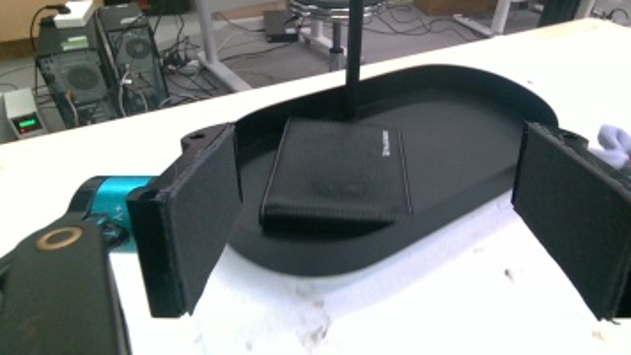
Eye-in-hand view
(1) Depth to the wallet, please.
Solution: ~0.278 metres
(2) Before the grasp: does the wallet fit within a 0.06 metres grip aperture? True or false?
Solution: false
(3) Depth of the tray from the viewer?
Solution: ~0.349 metres
